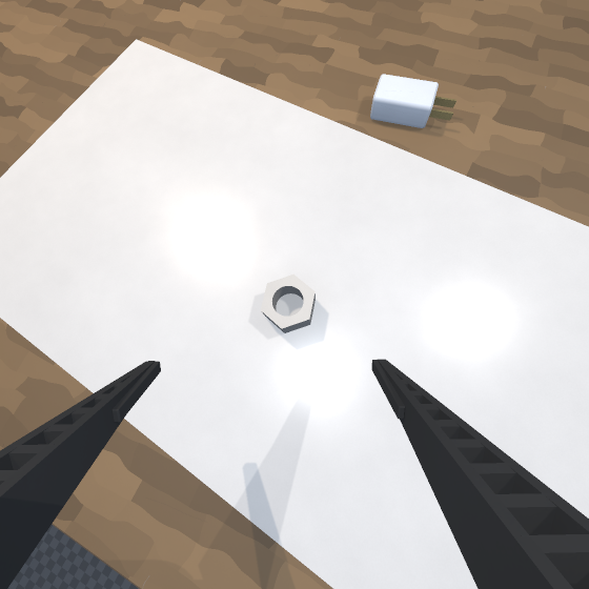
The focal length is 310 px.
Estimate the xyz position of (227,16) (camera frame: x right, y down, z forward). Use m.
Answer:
(-0.067, -0.279, 0.311)

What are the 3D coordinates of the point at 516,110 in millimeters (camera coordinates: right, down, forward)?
(177, -146, 247)

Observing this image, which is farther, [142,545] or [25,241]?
[25,241]

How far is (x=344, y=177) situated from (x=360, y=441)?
0.618 ft

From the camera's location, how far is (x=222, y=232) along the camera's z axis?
23.8 cm

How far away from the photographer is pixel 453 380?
192 millimetres

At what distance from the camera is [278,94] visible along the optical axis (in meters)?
0.275

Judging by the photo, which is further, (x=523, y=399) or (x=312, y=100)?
(x=312, y=100)

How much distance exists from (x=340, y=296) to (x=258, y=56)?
0.246 m

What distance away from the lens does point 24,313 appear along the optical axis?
23.2 centimetres

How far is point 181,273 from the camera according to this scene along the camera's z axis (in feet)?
0.755

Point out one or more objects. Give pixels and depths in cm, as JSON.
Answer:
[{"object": "nut", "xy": [282, 290], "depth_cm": 20.9}, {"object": "plug", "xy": [408, 101], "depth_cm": 23.3}]

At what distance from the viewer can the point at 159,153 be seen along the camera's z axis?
0.266 m

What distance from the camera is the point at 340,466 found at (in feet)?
0.602

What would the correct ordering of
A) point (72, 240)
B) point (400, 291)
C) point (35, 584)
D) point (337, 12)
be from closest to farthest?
point (400, 291), point (72, 240), point (337, 12), point (35, 584)

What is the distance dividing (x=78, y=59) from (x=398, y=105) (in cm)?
31.9

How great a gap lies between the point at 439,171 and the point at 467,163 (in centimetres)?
2.3

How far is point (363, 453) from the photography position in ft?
0.605
